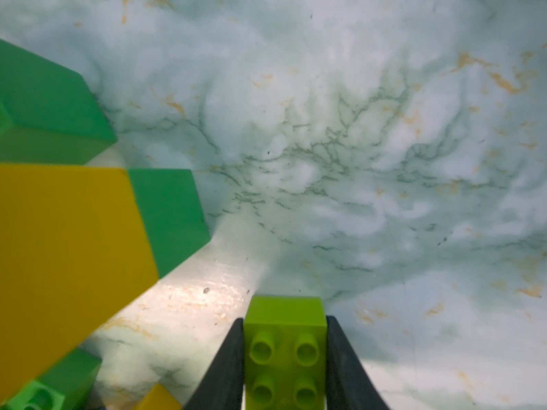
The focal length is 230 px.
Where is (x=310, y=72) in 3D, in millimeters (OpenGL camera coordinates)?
(15, 50, -92)

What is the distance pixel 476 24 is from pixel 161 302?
0.559 feet

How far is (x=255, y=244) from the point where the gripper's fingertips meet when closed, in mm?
35

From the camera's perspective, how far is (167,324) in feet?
0.366

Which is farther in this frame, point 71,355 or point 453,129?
point 71,355

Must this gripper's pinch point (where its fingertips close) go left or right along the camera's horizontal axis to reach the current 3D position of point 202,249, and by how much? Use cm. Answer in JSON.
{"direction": "left", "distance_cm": 3.4}

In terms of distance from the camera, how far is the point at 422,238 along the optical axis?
0.314 feet

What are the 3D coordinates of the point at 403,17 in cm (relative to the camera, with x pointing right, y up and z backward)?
(5.0, 6.7, -8.6)

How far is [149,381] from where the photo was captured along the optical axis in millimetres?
116

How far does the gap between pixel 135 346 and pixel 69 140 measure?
93 millimetres

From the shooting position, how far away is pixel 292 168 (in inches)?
3.82

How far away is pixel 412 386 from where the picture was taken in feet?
0.341

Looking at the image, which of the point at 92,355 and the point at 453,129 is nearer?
the point at 453,129

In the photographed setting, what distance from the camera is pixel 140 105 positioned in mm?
100

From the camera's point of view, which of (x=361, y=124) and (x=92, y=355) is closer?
(x=361, y=124)

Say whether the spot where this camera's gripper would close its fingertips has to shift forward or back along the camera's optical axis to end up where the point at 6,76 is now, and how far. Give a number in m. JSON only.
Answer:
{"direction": "back", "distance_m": 0.030}

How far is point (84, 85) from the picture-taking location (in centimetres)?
9.6

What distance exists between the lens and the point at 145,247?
0.062 meters

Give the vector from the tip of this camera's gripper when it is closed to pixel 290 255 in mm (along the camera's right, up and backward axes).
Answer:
(6, 28, -6)

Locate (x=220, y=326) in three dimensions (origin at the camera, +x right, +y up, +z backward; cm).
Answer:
(-2.5, -5.3, -10.9)

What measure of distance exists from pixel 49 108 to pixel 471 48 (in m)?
0.152

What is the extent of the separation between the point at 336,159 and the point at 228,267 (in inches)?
2.55

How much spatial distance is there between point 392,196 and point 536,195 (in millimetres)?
55

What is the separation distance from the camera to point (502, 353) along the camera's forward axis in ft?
0.323

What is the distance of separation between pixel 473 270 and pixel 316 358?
0.074 meters
